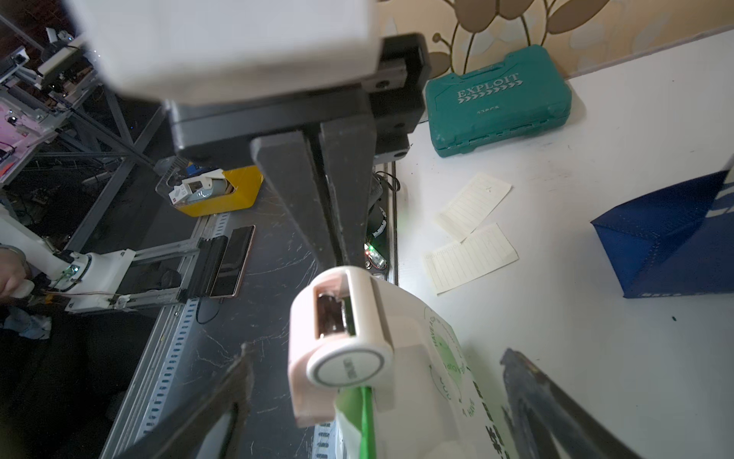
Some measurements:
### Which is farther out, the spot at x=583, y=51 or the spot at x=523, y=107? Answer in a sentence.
Of the spot at x=583, y=51 and the spot at x=523, y=107, the camera is farther from the spot at x=583, y=51.

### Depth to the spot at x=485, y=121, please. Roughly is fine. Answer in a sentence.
The distance between the lens and the spot at x=485, y=121 is 481 mm.

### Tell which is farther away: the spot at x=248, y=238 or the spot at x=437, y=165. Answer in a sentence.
Seen from the camera, of the spot at x=248, y=238 and the spot at x=437, y=165 the further one is the spot at x=248, y=238.

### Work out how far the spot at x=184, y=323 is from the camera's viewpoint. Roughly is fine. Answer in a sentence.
In camera coordinates, the spot at x=184, y=323 has a depth of 587 mm.

